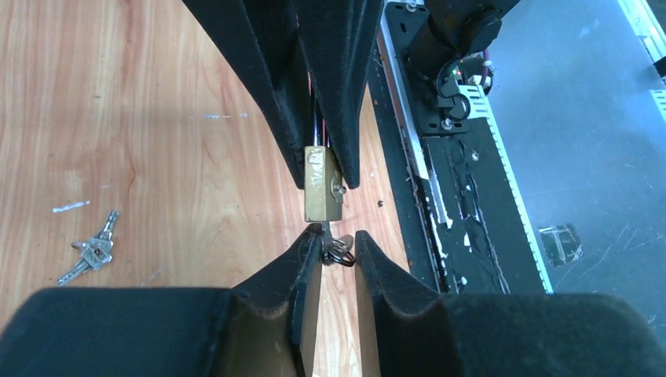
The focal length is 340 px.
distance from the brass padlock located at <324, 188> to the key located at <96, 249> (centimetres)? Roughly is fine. 25 cm
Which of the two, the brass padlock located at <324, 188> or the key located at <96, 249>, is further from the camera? The key
